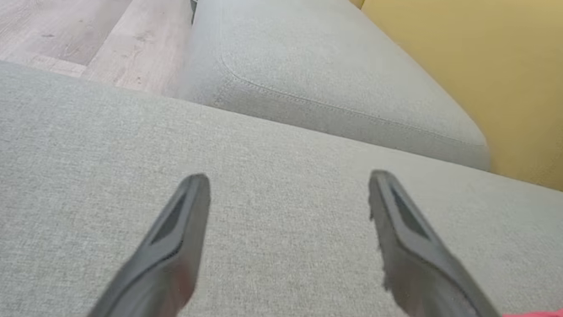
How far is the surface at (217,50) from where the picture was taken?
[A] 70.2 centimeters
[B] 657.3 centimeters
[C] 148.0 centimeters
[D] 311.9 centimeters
[A]

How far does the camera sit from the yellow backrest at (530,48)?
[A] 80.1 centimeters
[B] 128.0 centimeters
[A]

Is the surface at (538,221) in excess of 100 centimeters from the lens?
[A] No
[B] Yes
[A]

